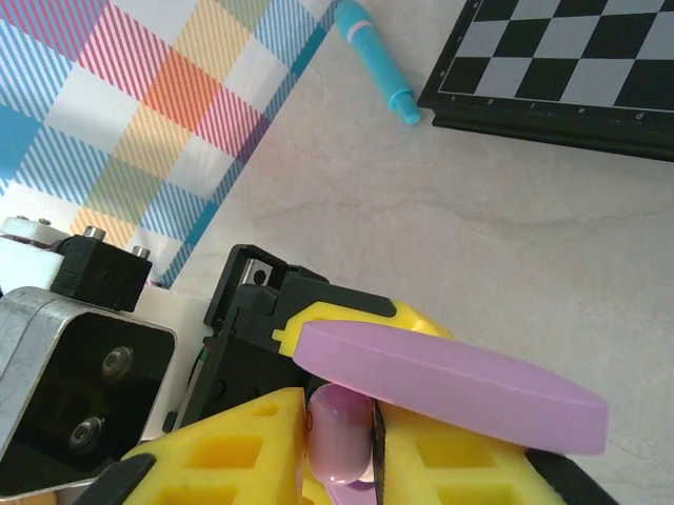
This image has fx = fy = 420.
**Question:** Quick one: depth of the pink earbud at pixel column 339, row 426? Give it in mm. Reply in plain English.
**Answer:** The pink earbud at pixel column 339, row 426 lies at roughly 85 millimetres from the camera.

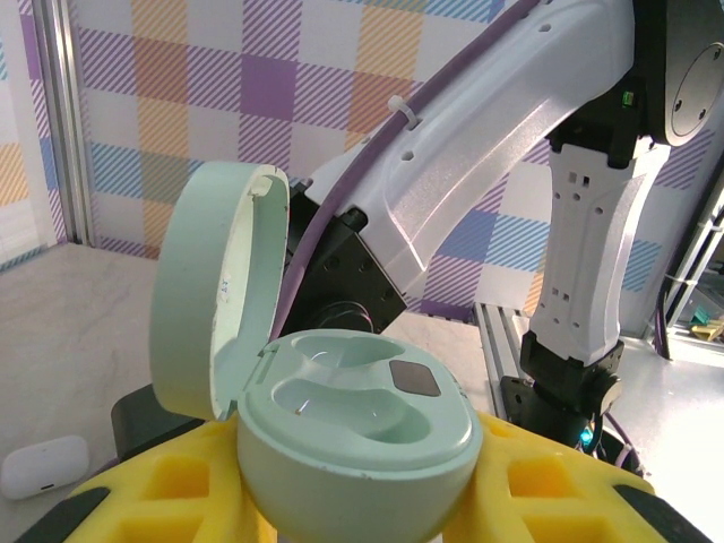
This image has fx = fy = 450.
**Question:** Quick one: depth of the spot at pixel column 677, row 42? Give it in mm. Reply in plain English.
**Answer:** The spot at pixel column 677, row 42 lies at roughly 220 millimetres from the camera.

